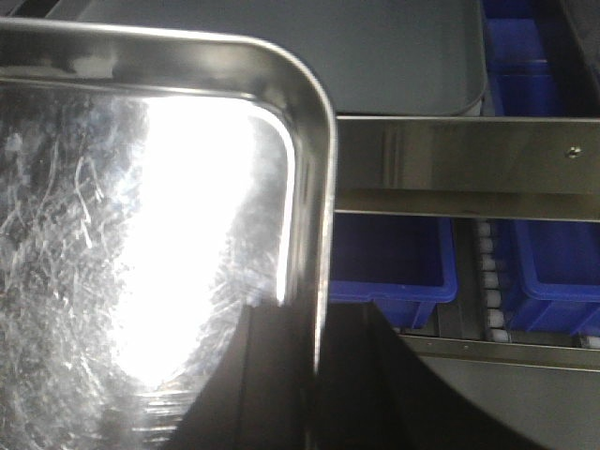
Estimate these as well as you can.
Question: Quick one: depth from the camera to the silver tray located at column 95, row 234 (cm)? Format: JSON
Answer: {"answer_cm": 15.6}

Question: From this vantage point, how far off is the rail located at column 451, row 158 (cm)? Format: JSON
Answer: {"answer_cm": 30.1}

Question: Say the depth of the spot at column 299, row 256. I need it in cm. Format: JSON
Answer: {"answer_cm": 14.1}

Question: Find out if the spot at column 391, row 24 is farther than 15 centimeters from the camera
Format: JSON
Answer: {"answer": true}

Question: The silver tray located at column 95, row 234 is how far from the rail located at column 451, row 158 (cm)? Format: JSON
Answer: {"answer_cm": 22.4}

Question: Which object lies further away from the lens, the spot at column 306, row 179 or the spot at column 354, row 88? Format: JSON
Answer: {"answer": "spot at column 354, row 88"}

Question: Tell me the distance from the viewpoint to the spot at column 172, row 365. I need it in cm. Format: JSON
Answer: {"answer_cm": 14.7}

